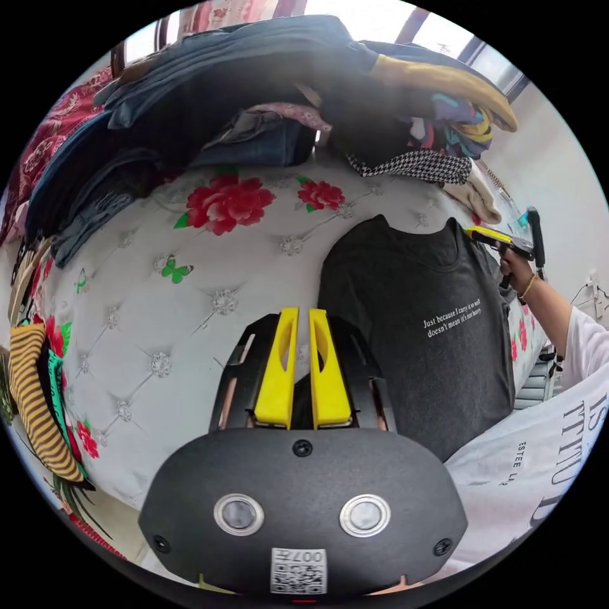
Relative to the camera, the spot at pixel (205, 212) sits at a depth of 25.7 centimetres.
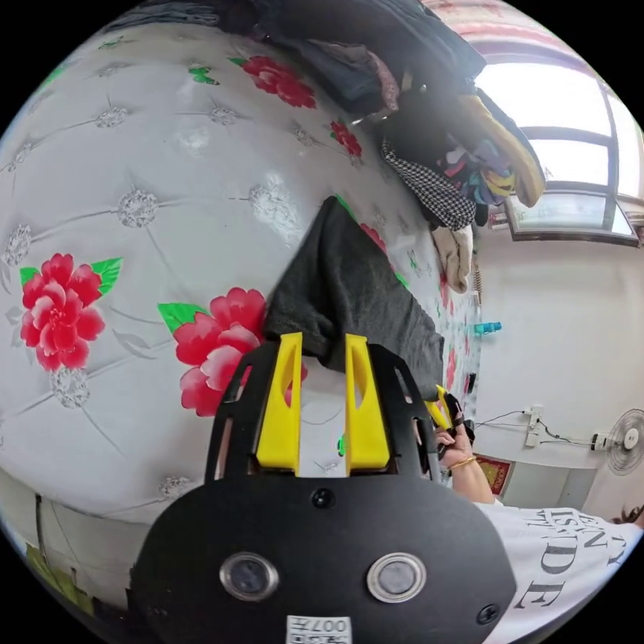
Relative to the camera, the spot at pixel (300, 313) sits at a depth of 30.4 centimetres.
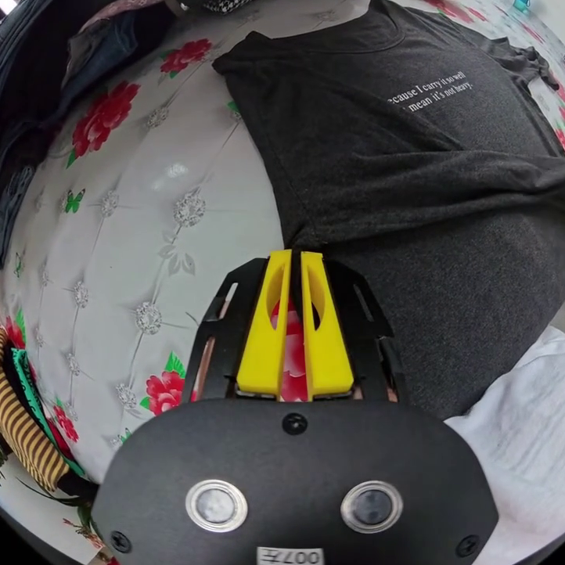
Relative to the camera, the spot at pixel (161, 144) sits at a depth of 28.3 centimetres.
